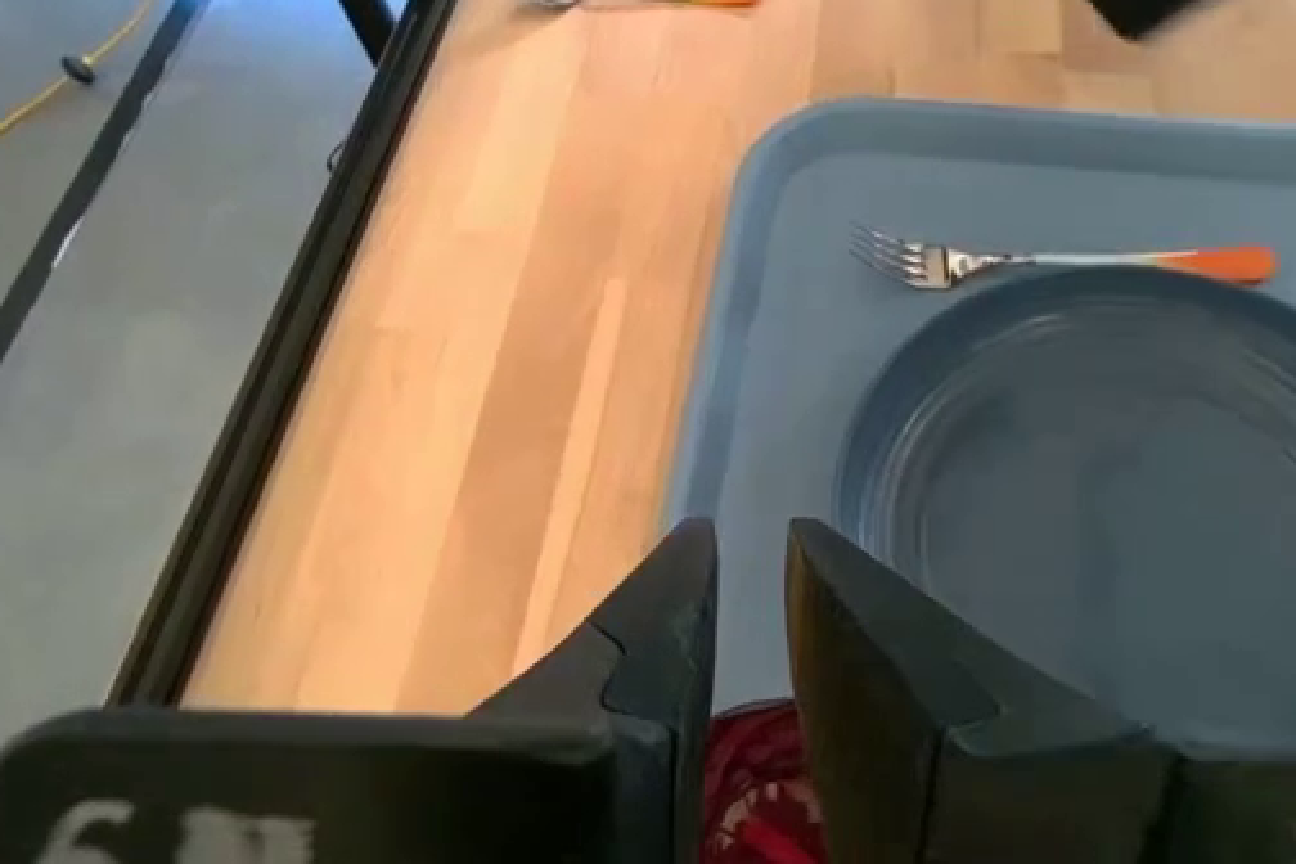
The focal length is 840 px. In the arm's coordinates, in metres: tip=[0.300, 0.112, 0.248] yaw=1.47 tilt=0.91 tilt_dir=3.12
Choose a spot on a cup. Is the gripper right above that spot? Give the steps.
Cup: at (726, 801)
Where the gripper would land: (763, 747)
Offset right in the image ~ -0.011 m
Offset up in the image ~ -0.012 m
Image right, in the arm's axes = (cos(yaw), sin(yaw)) = (cos(1.47), sin(1.47)) = (0.101, 0.995)
Image up, in the arm's axes = (-sin(yaw), cos(yaw)) = (-0.995, 0.101)
Move = offset right * image right + offset up * image up = -0.011 * (0.101, 0.995) + (-0.012) * (-0.995, 0.101) = (0.011, -0.012) m
New position = tip + move = (0.300, 0.112) + (0.011, -0.012) = (0.311, 0.100) m
Length of the move = sqrt(0.011**2 + (-0.012)**2) = 0.016 m
Lined up (within 0.02 m)? 0.016 < 0.02, so yes
